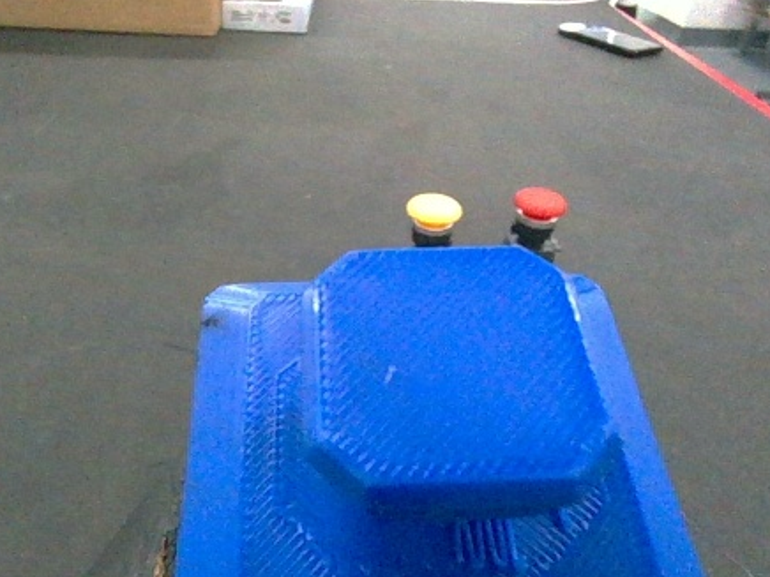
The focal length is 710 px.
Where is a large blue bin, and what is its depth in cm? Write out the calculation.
Location: (350, 530)
Edges: (188, 474), (664, 474)
Span in pixels = 664 − 188 = 476 px
Real span ≈ 4.7 cm
Distance from the camera = focal length × real span / span in pixels = 710 × 4.7 / 476 = 7.0 cm
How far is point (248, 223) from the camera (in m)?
0.649
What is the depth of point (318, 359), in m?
0.065
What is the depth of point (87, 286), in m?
0.552
